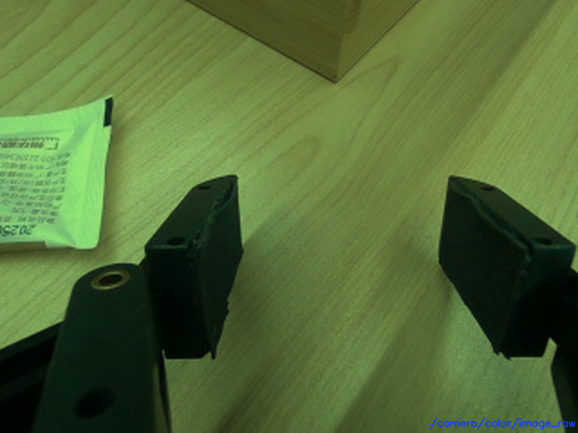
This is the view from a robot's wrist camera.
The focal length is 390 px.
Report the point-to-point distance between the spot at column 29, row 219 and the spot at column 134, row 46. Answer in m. 0.07m
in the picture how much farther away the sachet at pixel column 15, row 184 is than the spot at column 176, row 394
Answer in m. 0.02m
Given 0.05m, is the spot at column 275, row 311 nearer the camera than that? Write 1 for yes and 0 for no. 0
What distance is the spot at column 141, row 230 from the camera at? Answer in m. 0.11m
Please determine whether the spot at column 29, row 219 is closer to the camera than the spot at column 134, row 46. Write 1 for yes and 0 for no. 1
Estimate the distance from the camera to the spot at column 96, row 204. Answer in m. 0.11m
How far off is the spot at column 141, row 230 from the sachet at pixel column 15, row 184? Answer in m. 0.04m
